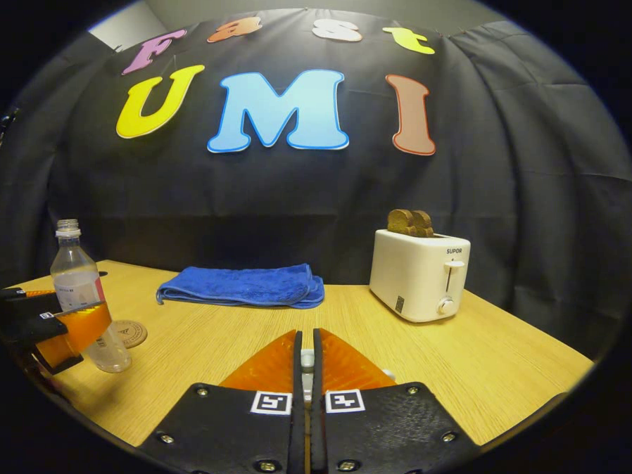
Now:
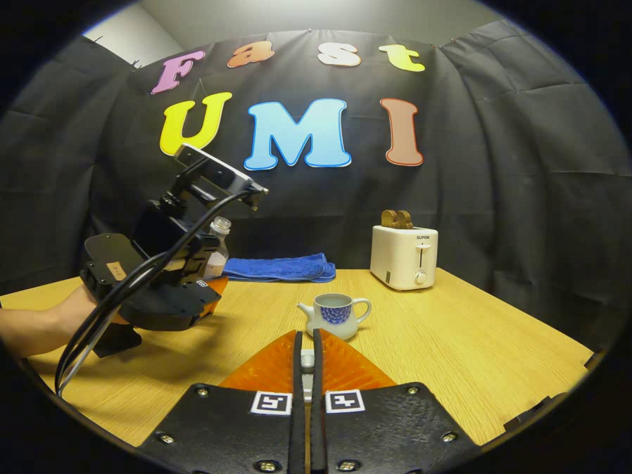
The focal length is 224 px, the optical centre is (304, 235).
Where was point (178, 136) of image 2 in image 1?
[137, 115]
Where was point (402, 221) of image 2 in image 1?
[420, 225]
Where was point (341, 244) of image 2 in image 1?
[332, 253]
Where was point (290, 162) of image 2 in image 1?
[267, 141]
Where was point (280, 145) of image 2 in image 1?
[255, 121]
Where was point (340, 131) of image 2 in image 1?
[335, 106]
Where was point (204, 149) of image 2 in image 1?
[162, 128]
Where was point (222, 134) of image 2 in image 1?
[186, 111]
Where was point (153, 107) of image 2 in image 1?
[119, 88]
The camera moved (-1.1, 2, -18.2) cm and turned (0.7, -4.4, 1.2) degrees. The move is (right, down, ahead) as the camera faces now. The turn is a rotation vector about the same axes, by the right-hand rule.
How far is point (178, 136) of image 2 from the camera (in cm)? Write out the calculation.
Same point in image 1: (137, 115)
Lens distortion: too large to triangulate
Depth ≈ 66.9 cm
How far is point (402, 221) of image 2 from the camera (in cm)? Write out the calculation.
Same point in image 1: (420, 225)
Lens distortion: too large to triangulate
Depth ≈ 54.4 cm
